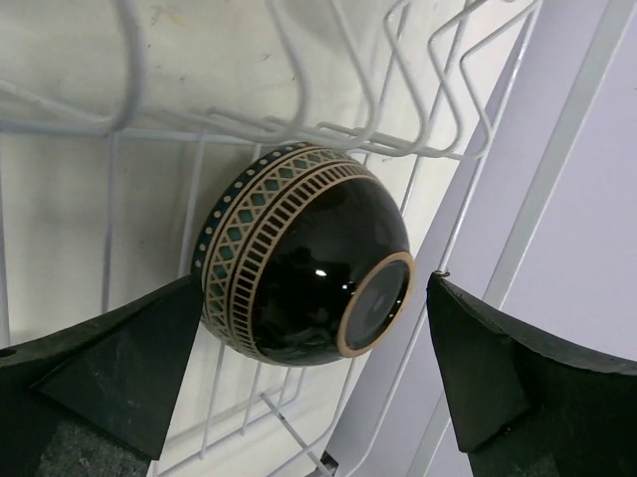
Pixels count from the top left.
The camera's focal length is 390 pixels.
The image puts the surface at (x=304, y=168) at a depth of 6.1 inches.
The actual distance between the surface at (x=304, y=168) and the surface at (x=368, y=383) is close to 14.3 inches.
The estimated depth of the surface at (x=8, y=331) from the camera is 5.6 inches.
